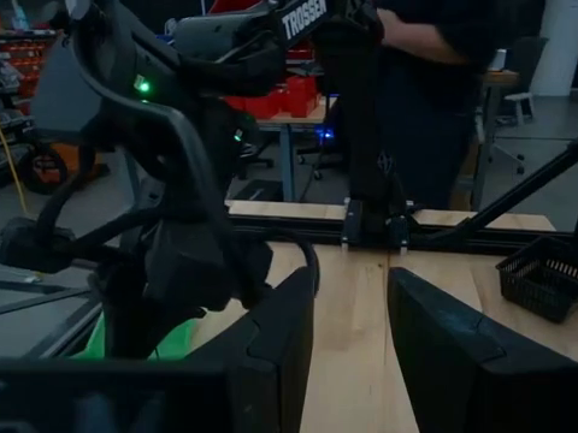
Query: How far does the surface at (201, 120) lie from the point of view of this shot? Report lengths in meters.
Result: 0.261
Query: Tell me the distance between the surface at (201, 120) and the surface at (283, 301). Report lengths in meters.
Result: 0.204
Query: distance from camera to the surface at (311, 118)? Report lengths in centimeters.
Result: 236.6
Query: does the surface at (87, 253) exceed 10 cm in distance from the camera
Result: Yes
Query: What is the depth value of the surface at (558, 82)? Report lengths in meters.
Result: 4.985
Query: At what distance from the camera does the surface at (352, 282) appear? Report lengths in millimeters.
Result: 630
